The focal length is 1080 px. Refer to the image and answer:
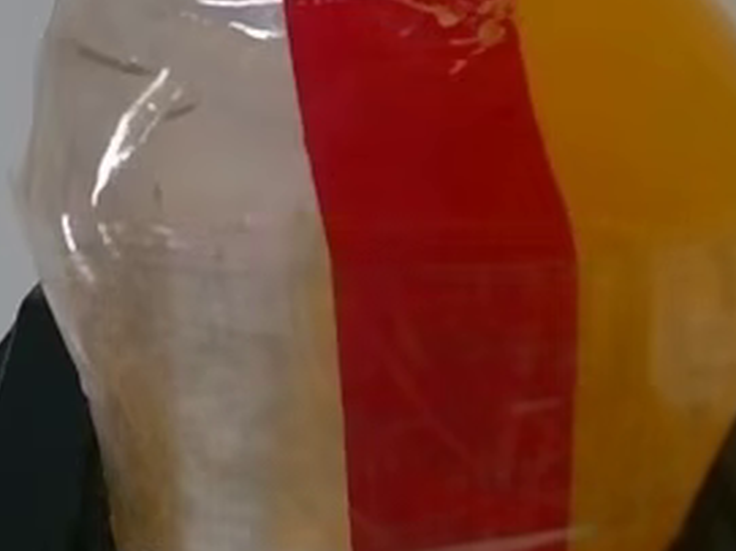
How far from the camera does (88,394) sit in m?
0.07

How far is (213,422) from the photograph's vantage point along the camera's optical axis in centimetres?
6.5

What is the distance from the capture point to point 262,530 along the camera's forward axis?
67mm

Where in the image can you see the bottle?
(658, 199)

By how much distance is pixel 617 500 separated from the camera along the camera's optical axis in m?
0.07

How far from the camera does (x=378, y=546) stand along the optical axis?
6.7 cm

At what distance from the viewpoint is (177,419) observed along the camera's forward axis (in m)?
0.07

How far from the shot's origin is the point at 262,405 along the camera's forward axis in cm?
6.4

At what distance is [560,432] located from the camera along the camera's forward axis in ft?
0.22

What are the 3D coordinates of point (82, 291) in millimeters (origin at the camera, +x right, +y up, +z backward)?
(-18, -1, -66)
